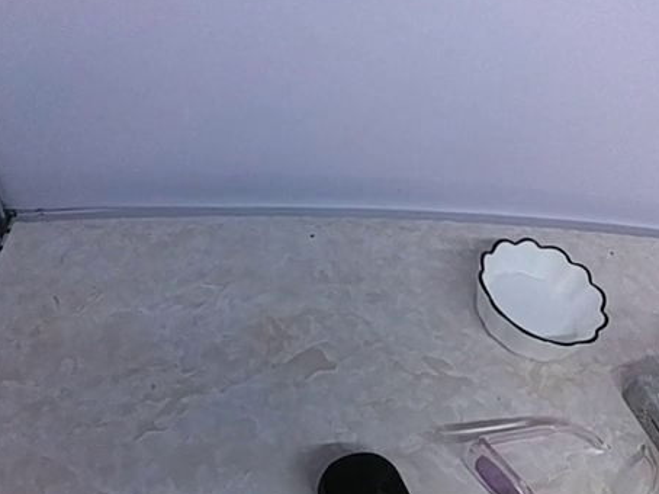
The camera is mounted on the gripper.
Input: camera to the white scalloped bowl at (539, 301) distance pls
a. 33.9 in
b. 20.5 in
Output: b
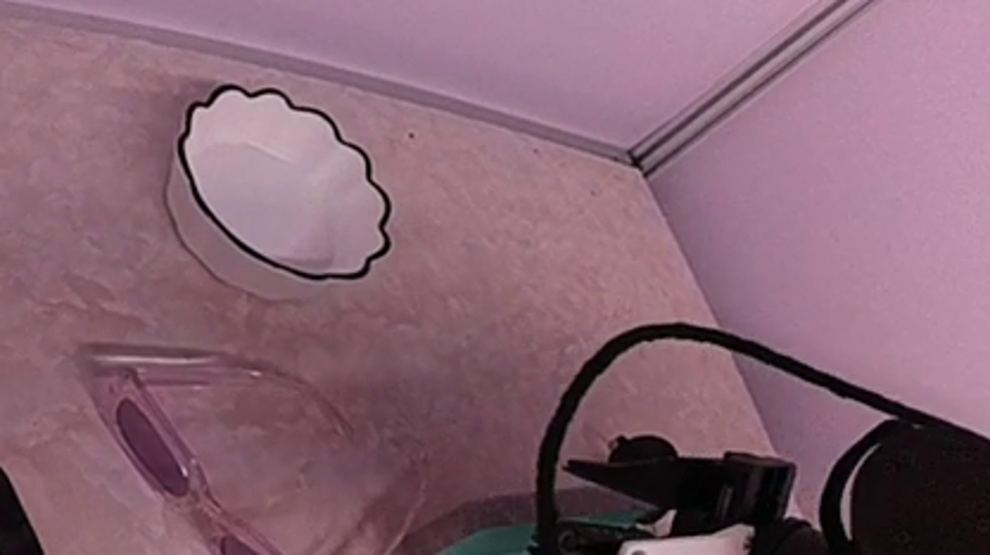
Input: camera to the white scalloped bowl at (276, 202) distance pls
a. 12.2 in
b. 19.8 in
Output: b
